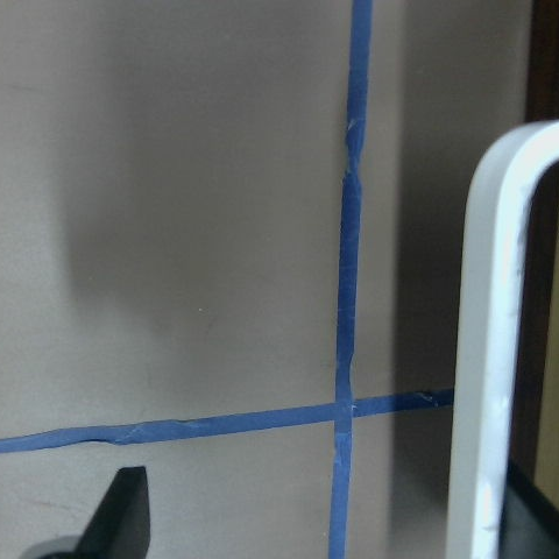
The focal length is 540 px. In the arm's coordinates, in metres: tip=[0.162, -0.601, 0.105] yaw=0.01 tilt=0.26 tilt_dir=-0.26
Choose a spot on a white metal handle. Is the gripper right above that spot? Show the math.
White metal handle: at (489, 349)
Going straight down, the gripper lands at: (236, 357)
Gap right in the picture ≈ 0.052 m
Gap up in the picture ≈ 0.036 m
Picture right, in the arm's axes = (cos(yaw), sin(yaw)) = (cos(0.01), sin(0.01)) = (1.000, 0.010)
Picture up, in the arm's axes = (-sin(yaw), cos(yaw)) = (-0.010, 1.000)
Move = gap right * picture right + gap up * picture up = 0.052 * (1.000, 0.010) + 0.036 * (-0.010, 1.000) = (0.052, 0.037) m
New position = tip + move = (0.162, -0.601) + (0.052, 0.037) = (0.214, -0.564) m
Length of the move = sqrt(0.052^2 + 0.037^2) = 0.064 m
Lined up (within 0.02 m)? 0.064 >= 0.02, so no
